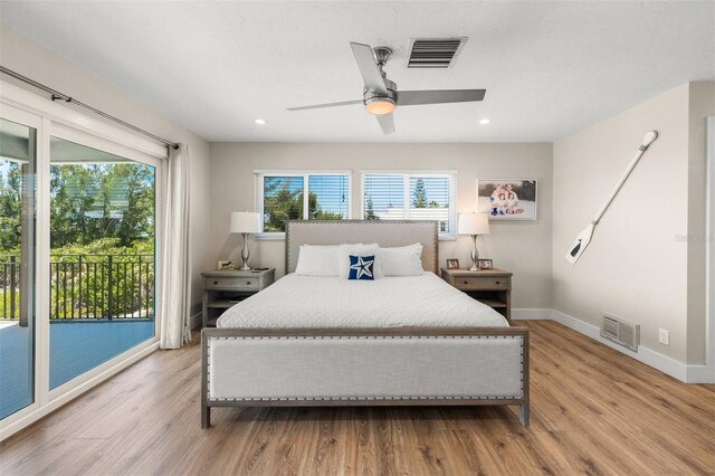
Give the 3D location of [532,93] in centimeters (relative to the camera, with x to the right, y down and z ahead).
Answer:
(155, -129, 286)

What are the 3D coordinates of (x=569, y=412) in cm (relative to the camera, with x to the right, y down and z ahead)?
(144, 119, 219)

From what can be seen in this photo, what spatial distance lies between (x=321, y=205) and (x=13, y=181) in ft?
9.87

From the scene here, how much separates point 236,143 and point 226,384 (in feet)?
11.3

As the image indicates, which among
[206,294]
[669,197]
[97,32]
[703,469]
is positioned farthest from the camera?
[206,294]

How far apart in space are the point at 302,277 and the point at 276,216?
135 cm

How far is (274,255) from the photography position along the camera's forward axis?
450 centimetres

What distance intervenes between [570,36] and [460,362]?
2.16 m

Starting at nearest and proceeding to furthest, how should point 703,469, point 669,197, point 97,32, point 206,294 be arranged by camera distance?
point 703,469
point 97,32
point 669,197
point 206,294

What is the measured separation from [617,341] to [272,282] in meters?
4.01

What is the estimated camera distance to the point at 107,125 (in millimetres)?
2699

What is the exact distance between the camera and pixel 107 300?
124 inches

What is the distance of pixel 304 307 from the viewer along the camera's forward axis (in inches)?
85.4

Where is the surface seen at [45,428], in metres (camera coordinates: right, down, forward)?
(-1.97, 1.20, 2.03)

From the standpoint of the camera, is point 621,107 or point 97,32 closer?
point 97,32

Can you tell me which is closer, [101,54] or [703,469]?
[703,469]

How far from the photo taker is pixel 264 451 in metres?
1.81

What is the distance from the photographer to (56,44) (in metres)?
2.12

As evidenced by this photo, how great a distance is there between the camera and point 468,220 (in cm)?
420

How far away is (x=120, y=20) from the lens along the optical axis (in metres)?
1.88

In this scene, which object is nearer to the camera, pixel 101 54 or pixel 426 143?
pixel 101 54

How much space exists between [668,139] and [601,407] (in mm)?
2386

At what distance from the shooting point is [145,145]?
3.16 metres
